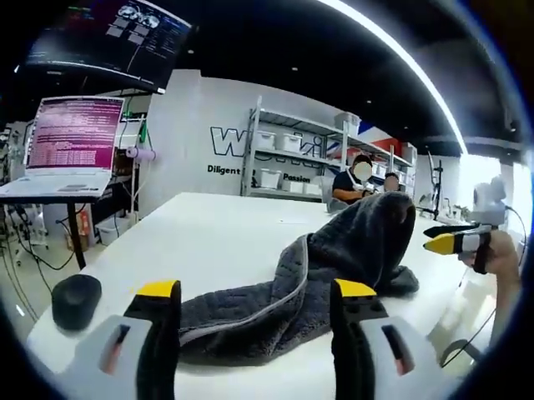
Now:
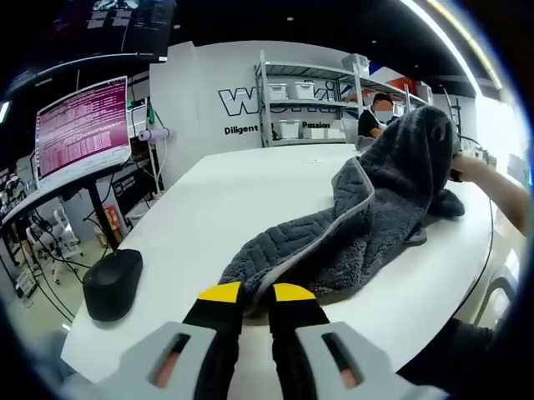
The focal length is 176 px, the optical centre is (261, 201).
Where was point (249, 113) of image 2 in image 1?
[234, 156]
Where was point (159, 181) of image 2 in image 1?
[135, 201]
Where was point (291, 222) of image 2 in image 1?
[227, 291]
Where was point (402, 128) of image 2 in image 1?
[361, 211]
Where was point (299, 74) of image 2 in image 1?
[291, 126]
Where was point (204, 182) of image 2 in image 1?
[169, 225]
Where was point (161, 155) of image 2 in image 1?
[143, 176]
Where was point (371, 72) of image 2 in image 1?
[360, 132]
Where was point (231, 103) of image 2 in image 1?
[220, 142]
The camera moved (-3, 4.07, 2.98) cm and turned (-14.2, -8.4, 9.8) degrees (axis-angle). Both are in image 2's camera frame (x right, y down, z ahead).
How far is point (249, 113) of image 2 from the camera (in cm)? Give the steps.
In image 1: (234, 156)
Lens distortion: too large to triangulate
Depth ≈ 250.5 cm
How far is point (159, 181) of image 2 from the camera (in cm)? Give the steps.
In image 1: (135, 201)
Lens distortion: too large to triangulate
Depth ≈ 240.1 cm
